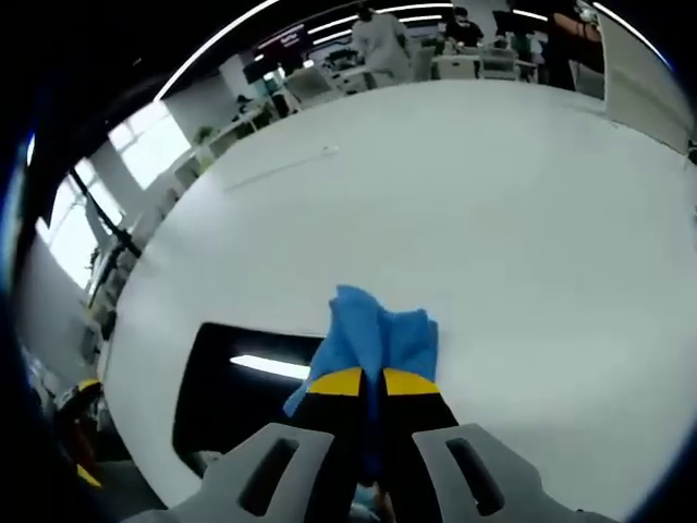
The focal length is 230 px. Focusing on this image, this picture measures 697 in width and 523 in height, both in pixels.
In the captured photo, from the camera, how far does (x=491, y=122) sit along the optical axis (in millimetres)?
299

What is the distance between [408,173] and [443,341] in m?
0.200

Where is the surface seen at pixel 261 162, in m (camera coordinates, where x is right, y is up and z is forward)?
(-0.238, 0.251, 0.474)

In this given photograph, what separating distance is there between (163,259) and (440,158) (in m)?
0.571

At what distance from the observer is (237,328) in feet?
0.609

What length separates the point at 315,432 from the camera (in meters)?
0.060

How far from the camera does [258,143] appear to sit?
66.1 centimetres

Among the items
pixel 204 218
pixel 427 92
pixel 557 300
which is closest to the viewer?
pixel 557 300

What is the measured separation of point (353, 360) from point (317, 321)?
2.54 inches

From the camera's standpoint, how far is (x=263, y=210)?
0.311m

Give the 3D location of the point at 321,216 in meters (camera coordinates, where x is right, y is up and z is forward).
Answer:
(-0.044, 0.057, 0.252)

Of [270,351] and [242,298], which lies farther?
[242,298]

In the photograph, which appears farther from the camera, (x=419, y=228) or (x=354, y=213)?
(x=354, y=213)

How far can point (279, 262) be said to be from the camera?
0.751 feet

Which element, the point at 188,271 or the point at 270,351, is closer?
the point at 270,351

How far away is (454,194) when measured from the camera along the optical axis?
0.696 feet

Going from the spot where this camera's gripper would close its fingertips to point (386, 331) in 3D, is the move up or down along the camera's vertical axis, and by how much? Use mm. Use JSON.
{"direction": "up", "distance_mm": 21}

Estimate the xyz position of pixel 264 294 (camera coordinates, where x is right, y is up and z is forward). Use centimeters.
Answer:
(-9.4, -2.7, 20.8)

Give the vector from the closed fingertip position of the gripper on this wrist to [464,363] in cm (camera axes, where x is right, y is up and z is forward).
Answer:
(5.3, -0.4, -0.5)

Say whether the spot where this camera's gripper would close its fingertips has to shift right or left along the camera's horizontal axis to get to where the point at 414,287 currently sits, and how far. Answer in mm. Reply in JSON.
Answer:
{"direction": "right", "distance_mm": 28}

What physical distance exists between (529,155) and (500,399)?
29.6 centimetres

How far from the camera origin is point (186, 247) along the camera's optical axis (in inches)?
13.83

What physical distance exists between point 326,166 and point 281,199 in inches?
3.50

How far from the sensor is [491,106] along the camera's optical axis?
35.2 cm

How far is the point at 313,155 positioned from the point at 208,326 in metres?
0.337

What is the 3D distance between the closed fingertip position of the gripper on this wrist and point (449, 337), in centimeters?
4.7

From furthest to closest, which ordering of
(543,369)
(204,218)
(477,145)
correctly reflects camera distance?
(204,218), (477,145), (543,369)
